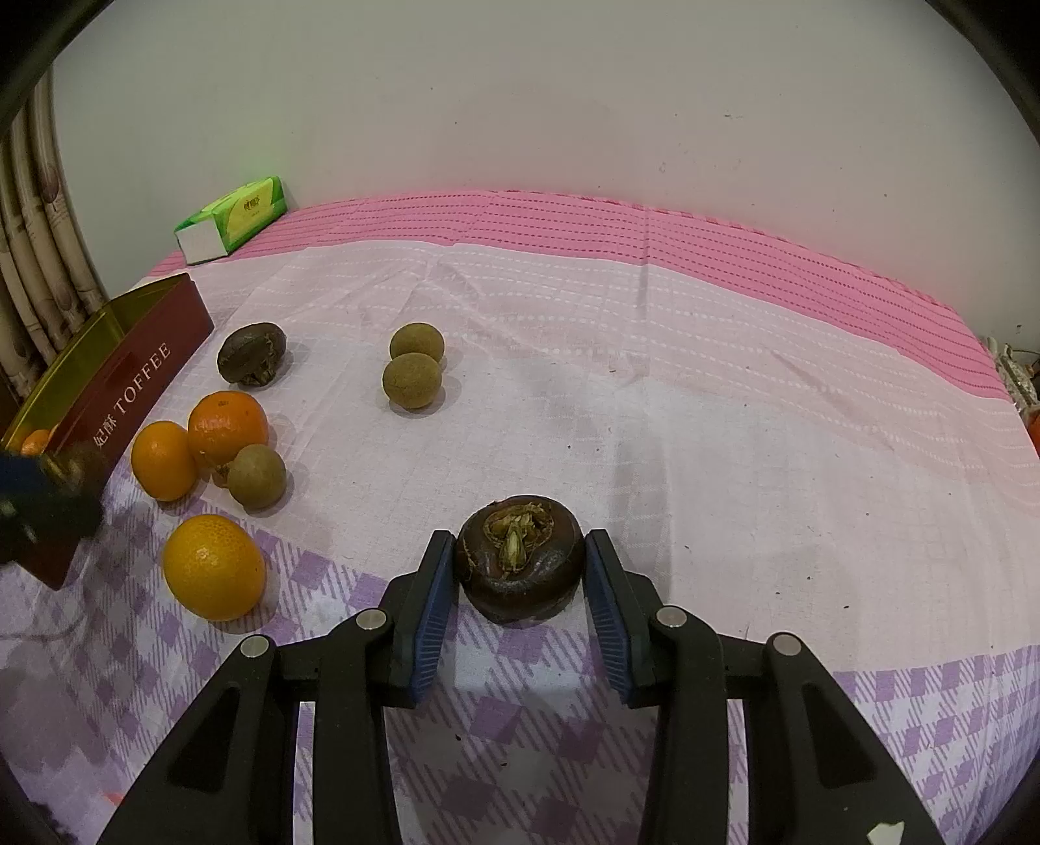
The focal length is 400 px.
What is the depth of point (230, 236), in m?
0.34
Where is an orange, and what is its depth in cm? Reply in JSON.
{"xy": [214, 570], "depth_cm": 9.3}
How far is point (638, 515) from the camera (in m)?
0.13
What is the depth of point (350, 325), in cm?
21.5
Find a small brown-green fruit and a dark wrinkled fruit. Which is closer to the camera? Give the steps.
Small brown-green fruit: pixel (409, 377), depth: about 15.8 cm
Dark wrinkled fruit: pixel (521, 546), depth: about 10.6 cm
Comparison: 10.6 < 15.8
Answer: dark wrinkled fruit
